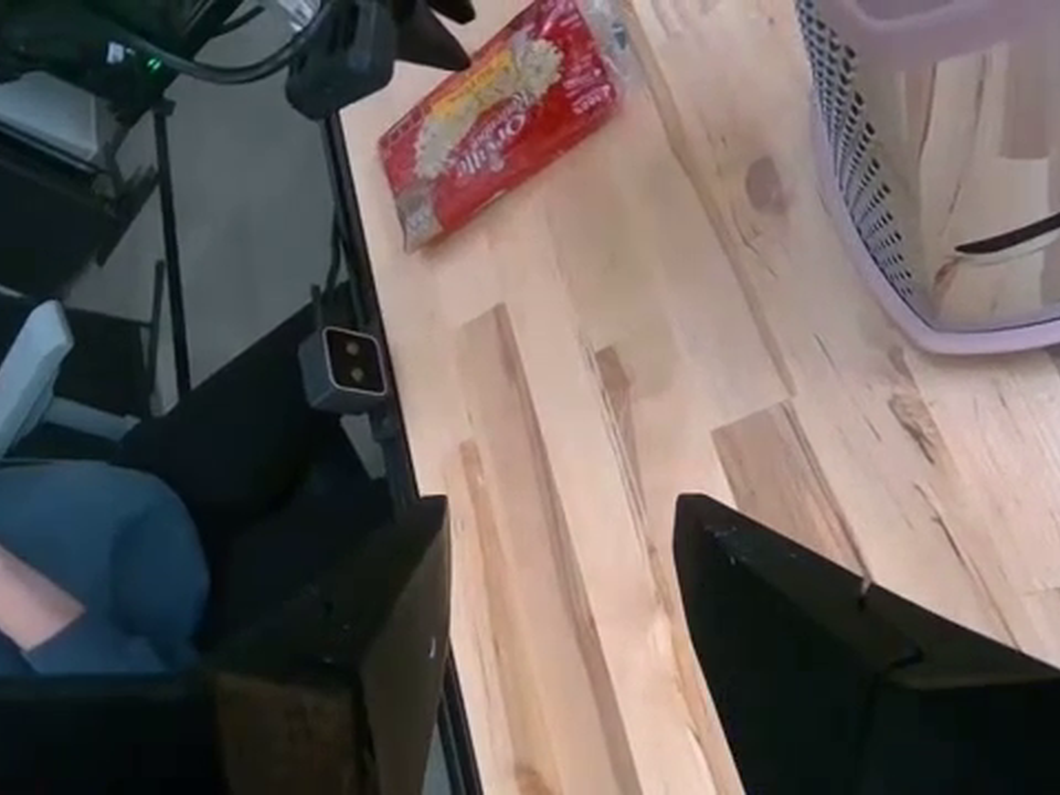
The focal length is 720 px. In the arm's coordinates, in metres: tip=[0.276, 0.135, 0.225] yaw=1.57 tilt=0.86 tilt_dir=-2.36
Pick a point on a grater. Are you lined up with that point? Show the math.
Grater: pixel (1008, 109)
Spot straight below the gripper: (906, 540)
Gap right in the image ~ 0.058 m
Gap up in the image ~ 0.087 m
Image right, in the arm's axes = (cos(yaw), sin(yaw)) = (cos(1.57), sin(1.57)) = (0.001, 1.000)
Image up, in the arm's axes = (-sin(yaw), cos(yaw)) = (-1.000, 0.001)
Move = gap right * image right + gap up * image up = 0.058 * (0.001, 1.000) + 0.087 * (-1.000, 0.001) = (-0.087, 0.058) m
New position = tip + move = (0.276, 0.135) + (-0.087, 0.058) = (0.189, 0.193) m
Length of the move = sqrt((-0.087)**2 + 0.058**2) = 0.105 m
Lined up (within 0.02 m)? 0.105 >= 0.02, so no
